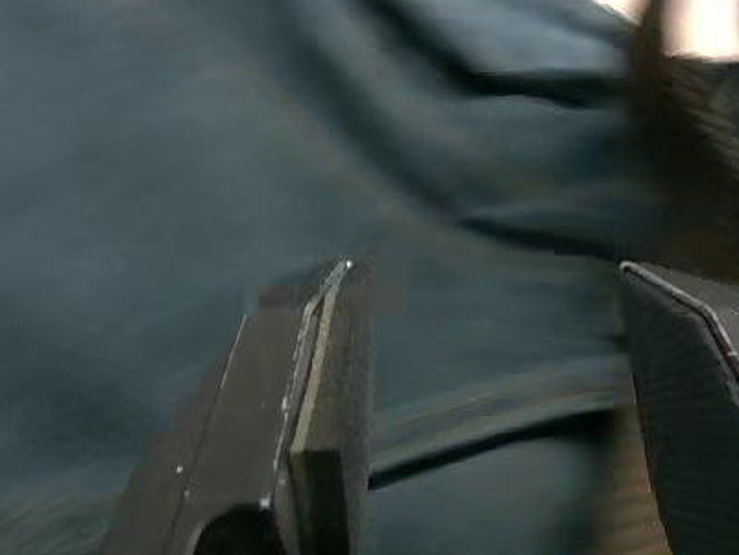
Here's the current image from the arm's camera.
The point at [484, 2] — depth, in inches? Roughly 13.4 inches.
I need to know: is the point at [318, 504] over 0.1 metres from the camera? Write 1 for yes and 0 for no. 0
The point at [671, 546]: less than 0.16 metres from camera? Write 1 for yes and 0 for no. 1
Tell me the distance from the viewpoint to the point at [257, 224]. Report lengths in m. The camera is 0.173 metres from the point at [257, 224].
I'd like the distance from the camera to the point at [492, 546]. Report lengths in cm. About 12.8 centimetres.
